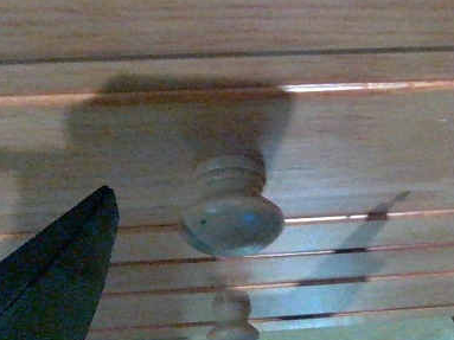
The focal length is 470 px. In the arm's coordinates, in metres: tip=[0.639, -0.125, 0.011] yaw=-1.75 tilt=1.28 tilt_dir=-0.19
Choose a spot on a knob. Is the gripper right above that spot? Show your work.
Knob: pixel (232, 210)
Spot straight below the gripper: (302, 216)
Gap right in the image ≈ -0.016 m
Gap up in the image ≈ -0.003 m
Image right, in the arm's axes = (cos(yaw), sin(yaw)) = (cos(-1.75), sin(-1.75)) = (-0.178, -0.984)
Image up, in the arm's axes = (-sin(yaw), cos(yaw)) = (0.984, -0.178)
Move = gap right × image right + gap up × image up = -0.016 × (-0.178, -0.984) + (-0.003) × (0.984, -0.178) = (0.000, 0.016) m
Goal = tip + move = (0.639, -0.125) + (0.000, 0.016) = (0.639, -0.109) m
Length of the move = √(0.000² + 0.016²) = 0.016 m
Lined up (within 0.02 m)? 0.016 < 0.02, so yes
